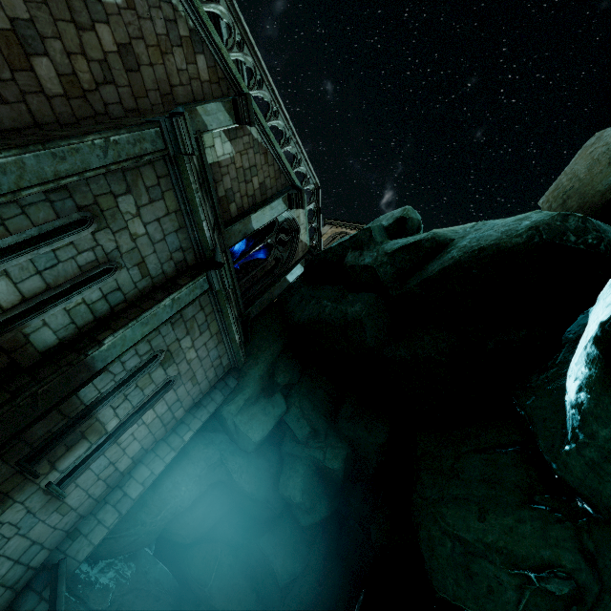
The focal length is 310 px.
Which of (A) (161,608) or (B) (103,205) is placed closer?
(B) (103,205)

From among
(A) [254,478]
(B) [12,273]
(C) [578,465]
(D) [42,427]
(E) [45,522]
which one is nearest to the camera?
(B) [12,273]

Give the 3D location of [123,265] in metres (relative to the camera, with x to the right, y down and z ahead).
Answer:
(-3.62, -0.79, 6.08)

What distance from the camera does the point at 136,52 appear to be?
6.21m

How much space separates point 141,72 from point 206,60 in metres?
1.99

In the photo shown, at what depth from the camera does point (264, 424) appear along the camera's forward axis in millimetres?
9727

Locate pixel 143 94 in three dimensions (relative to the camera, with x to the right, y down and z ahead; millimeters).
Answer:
(-3468, -4511, 6547)

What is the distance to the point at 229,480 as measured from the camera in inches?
399

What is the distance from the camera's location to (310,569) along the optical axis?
37.8ft

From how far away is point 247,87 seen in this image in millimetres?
8930

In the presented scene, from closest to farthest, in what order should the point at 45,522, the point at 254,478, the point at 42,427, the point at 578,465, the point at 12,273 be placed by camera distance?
the point at 12,273, the point at 578,465, the point at 42,427, the point at 45,522, the point at 254,478

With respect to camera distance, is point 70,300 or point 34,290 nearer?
point 34,290

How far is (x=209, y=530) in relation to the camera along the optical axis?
38.7 ft

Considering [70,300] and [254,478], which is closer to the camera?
[70,300]

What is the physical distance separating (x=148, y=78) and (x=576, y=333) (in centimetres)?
1050

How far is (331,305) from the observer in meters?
9.70

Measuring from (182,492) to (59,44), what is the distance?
1053cm

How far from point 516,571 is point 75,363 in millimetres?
8703

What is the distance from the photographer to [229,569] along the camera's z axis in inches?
449

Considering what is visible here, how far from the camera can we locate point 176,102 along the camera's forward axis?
7.22m

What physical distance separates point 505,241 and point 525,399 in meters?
3.58

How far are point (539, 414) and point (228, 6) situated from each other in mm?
11953

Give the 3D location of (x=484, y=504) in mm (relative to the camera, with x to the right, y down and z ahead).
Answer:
(4001, 4449, 6828)
